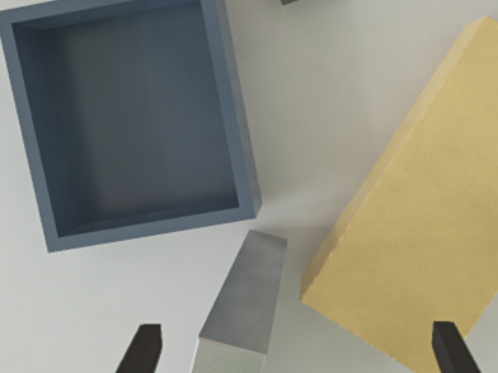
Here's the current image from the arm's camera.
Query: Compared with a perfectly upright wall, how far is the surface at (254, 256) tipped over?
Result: 0°
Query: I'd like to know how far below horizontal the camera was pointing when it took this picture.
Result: 79°
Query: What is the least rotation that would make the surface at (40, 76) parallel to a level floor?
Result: 90°
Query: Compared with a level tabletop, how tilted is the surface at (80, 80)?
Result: 0°
